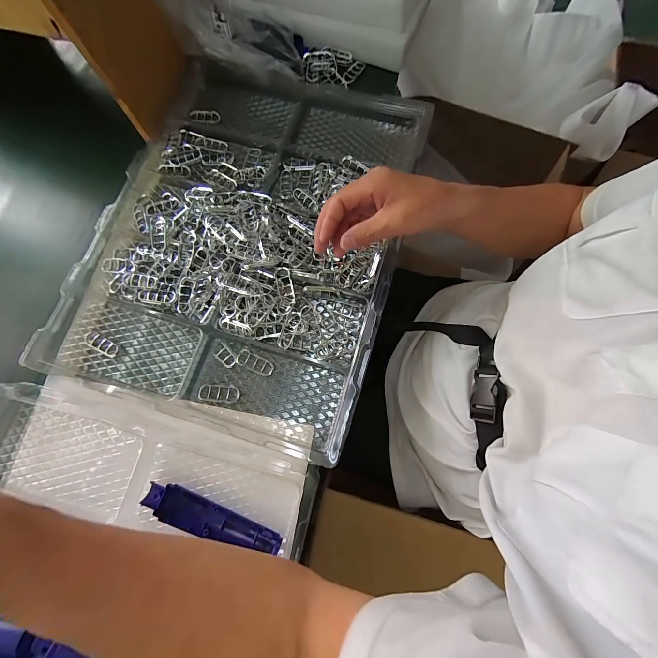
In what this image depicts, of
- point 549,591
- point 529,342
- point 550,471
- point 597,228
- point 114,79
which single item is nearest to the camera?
point 549,591

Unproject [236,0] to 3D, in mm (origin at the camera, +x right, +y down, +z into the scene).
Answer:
(-163, -577, 515)

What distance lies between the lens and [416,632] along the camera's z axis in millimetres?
174

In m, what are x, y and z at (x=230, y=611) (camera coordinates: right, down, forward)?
(-0.067, 0.193, 0.201)

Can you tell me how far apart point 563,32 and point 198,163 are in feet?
3.447

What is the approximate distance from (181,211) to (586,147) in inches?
42.56

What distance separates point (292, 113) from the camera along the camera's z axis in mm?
486

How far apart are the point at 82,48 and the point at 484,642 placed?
2.242ft

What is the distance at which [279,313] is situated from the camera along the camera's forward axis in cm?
40.2

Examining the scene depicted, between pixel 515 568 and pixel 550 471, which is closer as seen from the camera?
pixel 515 568

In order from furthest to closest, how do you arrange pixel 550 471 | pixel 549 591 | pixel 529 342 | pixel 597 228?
pixel 529 342, pixel 597 228, pixel 550 471, pixel 549 591

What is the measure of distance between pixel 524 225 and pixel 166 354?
0.498 meters

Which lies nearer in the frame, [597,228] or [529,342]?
[597,228]

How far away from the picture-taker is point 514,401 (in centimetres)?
29.6

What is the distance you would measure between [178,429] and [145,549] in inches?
7.69

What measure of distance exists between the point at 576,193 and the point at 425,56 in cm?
67.2

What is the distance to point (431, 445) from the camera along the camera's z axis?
397mm

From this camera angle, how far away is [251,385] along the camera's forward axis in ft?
1.297

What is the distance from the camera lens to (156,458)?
1.224 feet

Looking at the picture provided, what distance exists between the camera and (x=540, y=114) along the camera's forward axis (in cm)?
85.1

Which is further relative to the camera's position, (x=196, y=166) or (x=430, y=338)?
(x=196, y=166)

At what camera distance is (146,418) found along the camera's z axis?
38.9 cm

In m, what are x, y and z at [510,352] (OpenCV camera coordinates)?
(0.195, 0.026, 0.315)
